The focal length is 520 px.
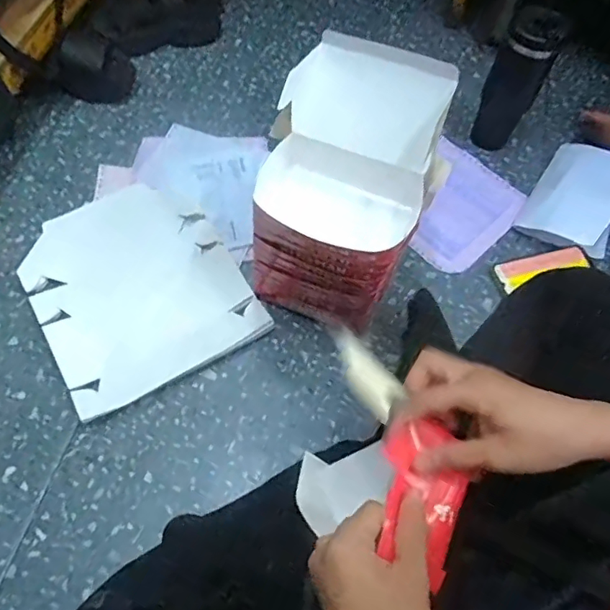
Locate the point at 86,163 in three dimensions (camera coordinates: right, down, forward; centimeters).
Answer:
(-39.3, -25.5, 93.3)

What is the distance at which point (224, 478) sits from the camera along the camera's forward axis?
69.5 centimetres

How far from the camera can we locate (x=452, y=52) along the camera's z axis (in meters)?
1.103

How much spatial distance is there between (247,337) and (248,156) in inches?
14.02

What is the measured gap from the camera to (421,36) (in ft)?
3.721

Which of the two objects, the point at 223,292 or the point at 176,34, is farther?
the point at 176,34

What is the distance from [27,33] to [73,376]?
0.618 m

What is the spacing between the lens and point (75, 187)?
2.992 feet

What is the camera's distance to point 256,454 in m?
0.709

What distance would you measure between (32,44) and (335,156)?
2.085 feet

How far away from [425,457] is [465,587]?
0.477 ft

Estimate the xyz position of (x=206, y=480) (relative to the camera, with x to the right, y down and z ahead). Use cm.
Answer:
(-12.9, 23.1, 69.5)

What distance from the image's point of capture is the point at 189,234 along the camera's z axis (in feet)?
2.823

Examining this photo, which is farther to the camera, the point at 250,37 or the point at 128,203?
the point at 250,37

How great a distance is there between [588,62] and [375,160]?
0.624 m

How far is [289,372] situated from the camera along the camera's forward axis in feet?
2.504

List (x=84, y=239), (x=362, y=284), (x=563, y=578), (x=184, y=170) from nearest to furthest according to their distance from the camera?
(x=563, y=578)
(x=362, y=284)
(x=84, y=239)
(x=184, y=170)

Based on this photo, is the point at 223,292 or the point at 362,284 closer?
the point at 362,284

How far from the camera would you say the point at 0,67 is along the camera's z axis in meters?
0.850

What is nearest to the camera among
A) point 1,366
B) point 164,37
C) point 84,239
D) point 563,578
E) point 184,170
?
point 563,578

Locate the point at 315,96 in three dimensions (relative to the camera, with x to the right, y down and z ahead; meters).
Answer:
(0.013, -0.256, 0.632)

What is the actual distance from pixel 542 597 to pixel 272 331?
0.470 metres

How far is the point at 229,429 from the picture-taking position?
2.379ft
